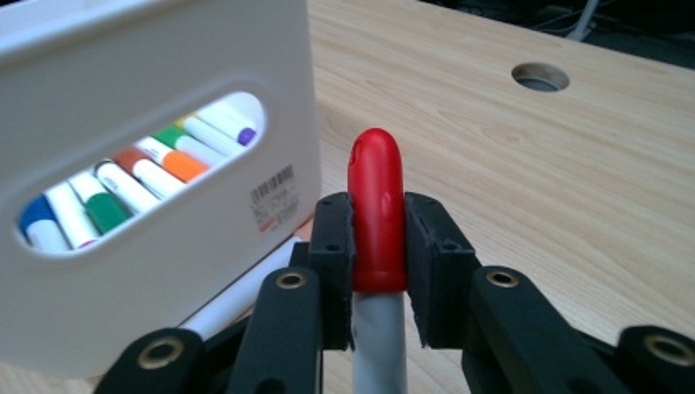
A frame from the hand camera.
Tell me the distance from the viewpoint to the red-capped marker at [377, 215]. A rough figure will do. Tell me briefly. Roughly 95mm.
Report the depth value at the bin wall at [148, 56]. A rough figure will do. Tell me briefly. About 94mm from the camera.
How far does the camera sit from the markers at [140, 176]? A rough figure will do. Answer in a sentence. The camera is 225mm from the markers at [140, 176].
Report the depth value at the surface at [276, 22]. A rough figure will do. Answer in a sentence. I'd say 120mm.
Depth to the surface at [672, 140], please. A rough figure will do. Tell me briefly. 259mm from the camera.
Looking at this photo, what's the depth of the surface at [558, 87]? A rough figure will do. Tell me briefly. 329mm, roughly.
